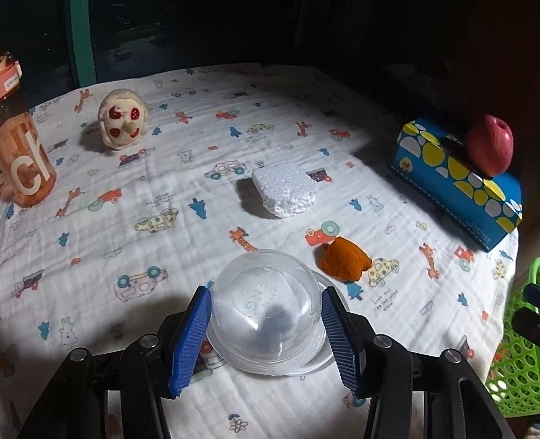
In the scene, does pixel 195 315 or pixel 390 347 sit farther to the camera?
pixel 195 315

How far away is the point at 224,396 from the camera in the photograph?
0.504ft

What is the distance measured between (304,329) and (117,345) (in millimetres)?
156

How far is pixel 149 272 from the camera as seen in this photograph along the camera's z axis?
0.213 meters

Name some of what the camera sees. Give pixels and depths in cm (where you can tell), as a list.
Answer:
- small plush toy [122, 121]: 28.5 cm
- upturned clear plastic cup [268, 316]
- white foam block [285, 190]: 26.6 cm
- orange water bottle [18, 143]
- orange peel [344, 264]: 23.0 cm
- red apple [490, 145]

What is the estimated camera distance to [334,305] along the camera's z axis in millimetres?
102

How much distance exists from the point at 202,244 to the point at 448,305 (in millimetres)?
276

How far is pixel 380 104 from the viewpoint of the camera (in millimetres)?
575

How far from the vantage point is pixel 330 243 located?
0.261m

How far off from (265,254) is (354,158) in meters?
0.282

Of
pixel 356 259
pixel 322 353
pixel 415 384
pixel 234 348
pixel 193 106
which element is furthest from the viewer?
pixel 193 106

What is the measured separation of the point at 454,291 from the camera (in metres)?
0.231

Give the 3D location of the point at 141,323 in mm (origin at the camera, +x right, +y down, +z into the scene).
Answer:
(-108, 87, 180)

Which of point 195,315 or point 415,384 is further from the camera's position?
point 195,315

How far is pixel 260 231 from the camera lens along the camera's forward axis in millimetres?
261

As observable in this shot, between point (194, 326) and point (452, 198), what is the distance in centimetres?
36.7

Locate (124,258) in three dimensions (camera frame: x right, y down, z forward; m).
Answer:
(-0.143, 0.037, 0.216)

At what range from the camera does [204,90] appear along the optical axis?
0.482 metres
